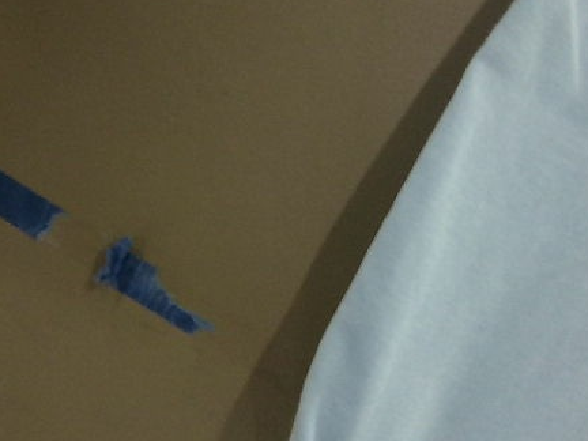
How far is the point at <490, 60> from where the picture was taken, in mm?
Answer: 167
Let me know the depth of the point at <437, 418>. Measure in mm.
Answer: 176
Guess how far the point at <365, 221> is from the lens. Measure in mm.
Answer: 167
